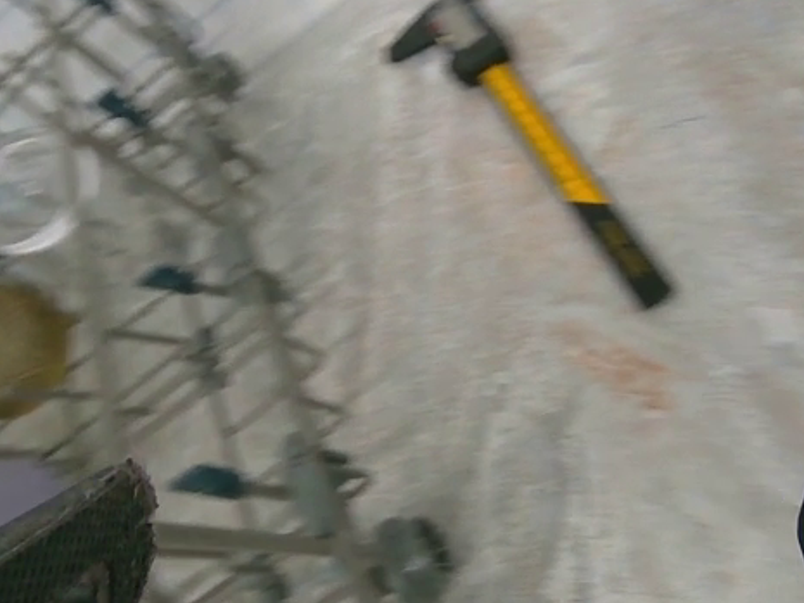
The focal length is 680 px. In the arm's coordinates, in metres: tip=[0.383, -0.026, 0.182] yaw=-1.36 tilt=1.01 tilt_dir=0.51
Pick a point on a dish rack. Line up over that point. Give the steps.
Dish rack: at (189, 367)
Where the gripper would land: (690, 567)
Error right in the image: about -0.250 m
Error up in the image: about 0.107 m
Image right, in the arm's axes = (cos(yaw), sin(yaw)) = (cos(-1.36), sin(-1.36)) = (0.209, -0.978)
Image up, in the arm's axes = (-sin(yaw), cos(yaw)) = (0.978, 0.209)
Move = error right * image right + error up * image up = -0.250 * (0.209, -0.978) + 0.107 * (0.978, 0.209) = (0.052, 0.267) m
New position = tip + move = (0.383, -0.026) + (0.052, 0.267) = (0.435, 0.241) m
Length of the move = sqrt(0.052^2 + 0.267^2) = 0.272 m
Lined up before the move (within 0.02 m)? 0.272 >= 0.02, so no
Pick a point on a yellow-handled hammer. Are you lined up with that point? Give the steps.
Yellow-handled hammer: at (455, 25)
Where the gripper would land: (690, 567)
Error right in the image: about -0.081 m
Error up in the image: about 0.277 m
Image right, in the arm's axes = (cos(yaw), sin(yaw)) = (cos(-1.36), sin(-1.36)) = (0.209, -0.978)
Image up, in the arm's axes = (-sin(yaw), cos(yaw)) = (0.978, 0.209)
Move = error right * image right + error up * image up = -0.081 * (0.209, -0.978) + 0.277 * (0.978, 0.209) = (0.254, 0.137) m
New position = tip + move = (0.383, -0.026) + (0.254, 0.137) = (0.637, 0.111) m
Length of the move = sqrt(0.254^2 + 0.137^2) = 0.289 m
Lined up (within 0.02 m)? 0.289 >= 0.02, so no
